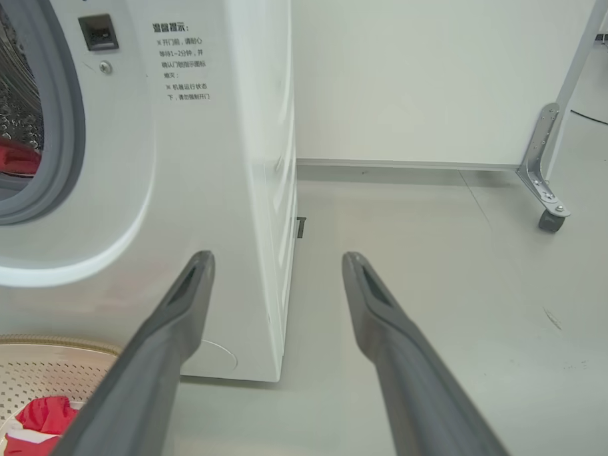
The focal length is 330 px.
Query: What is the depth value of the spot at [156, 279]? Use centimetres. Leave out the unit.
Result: 31.1
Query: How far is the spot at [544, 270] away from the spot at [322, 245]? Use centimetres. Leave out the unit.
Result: 41.9
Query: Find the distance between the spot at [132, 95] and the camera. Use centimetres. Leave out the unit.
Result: 21.2
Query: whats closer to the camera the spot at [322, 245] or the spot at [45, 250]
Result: spot at [45, 250]
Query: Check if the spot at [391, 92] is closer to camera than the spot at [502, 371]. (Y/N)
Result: N
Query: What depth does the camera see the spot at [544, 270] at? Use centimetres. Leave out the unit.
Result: 67.0
